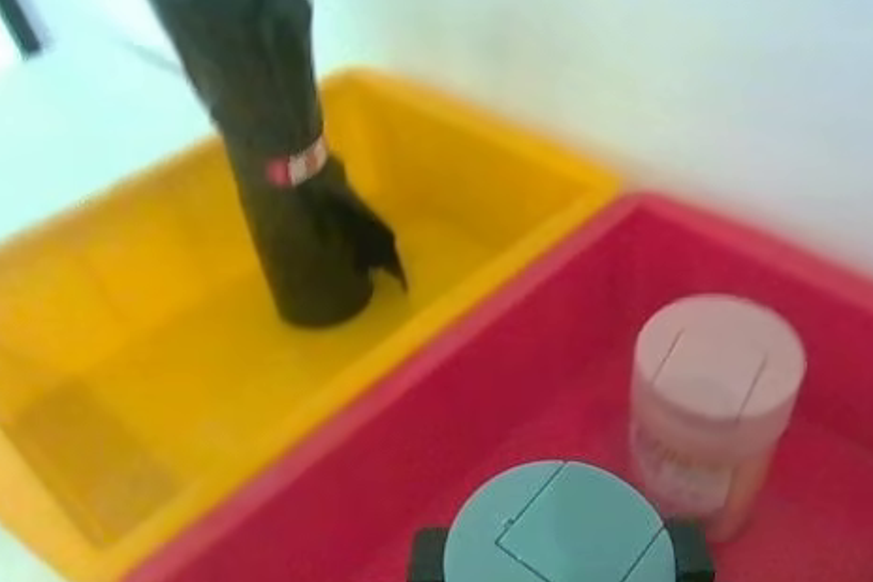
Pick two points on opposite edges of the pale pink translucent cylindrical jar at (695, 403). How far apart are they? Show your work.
Actual span ≈ 4.7 cm
Edge pixels: (632, 376), (778, 440)
Span in pixels = sqrt((778 - 632)^2 + (440 - 376)^2) = 159 px
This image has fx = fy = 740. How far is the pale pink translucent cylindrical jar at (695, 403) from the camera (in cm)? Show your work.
Depth = focal length * actual span / span in pixels = 740 * 4.7 / 159 = 21.9 cm
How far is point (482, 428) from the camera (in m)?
0.28
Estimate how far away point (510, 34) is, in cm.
32.8
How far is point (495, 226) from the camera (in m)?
0.36
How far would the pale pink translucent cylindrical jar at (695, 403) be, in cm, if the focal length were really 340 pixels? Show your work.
Depth = focal length * actual span / span in pixels = 340 * 4.7 / 159 = 10.1 cm
